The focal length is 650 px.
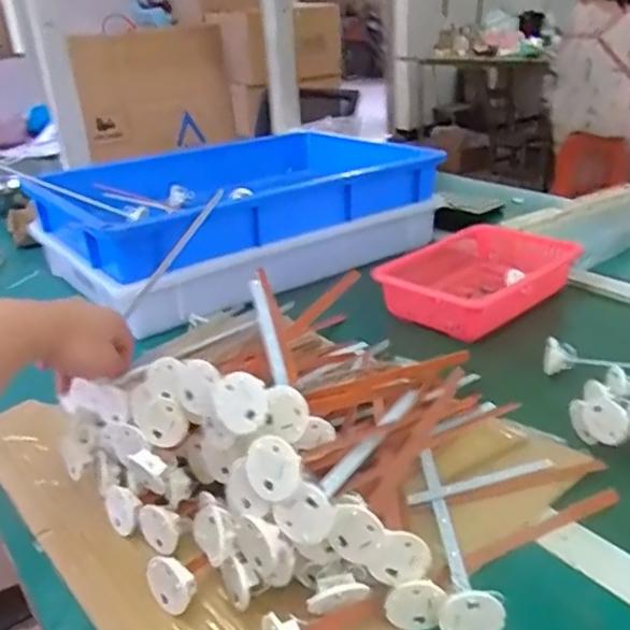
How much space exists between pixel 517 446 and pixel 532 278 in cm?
29.6

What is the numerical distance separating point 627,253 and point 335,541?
0.78 meters

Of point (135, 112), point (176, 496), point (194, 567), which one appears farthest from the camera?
point (135, 112)

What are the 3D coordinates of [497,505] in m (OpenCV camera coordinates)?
(0.140, 0.147, 0.500)

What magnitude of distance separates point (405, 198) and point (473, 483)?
0.60 metres

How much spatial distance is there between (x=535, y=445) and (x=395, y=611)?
0.24 meters

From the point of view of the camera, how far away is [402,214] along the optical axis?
1029 mm

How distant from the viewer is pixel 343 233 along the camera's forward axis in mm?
962

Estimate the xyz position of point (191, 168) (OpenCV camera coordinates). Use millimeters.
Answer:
(-227, -271, 1197)

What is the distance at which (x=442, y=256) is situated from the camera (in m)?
0.92

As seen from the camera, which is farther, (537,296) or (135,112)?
(135,112)

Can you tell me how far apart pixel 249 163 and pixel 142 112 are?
15.20 inches

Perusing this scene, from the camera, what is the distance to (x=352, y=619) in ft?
1.33

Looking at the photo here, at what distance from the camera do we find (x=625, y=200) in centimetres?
111.4

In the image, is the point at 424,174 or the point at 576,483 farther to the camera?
the point at 424,174

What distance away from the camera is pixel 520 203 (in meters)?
1.27

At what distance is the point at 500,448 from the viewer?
56.7cm

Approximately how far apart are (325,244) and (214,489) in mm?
509

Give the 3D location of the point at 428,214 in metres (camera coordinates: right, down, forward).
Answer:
(0.185, -0.164, 1.059)

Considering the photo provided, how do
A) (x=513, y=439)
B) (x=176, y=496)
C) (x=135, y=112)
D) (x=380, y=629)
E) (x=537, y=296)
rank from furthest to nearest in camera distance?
(x=135, y=112) → (x=537, y=296) → (x=513, y=439) → (x=176, y=496) → (x=380, y=629)

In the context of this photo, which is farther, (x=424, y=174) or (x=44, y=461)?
(x=424, y=174)

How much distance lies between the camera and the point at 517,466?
54.4 cm

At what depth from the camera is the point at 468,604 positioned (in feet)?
1.27
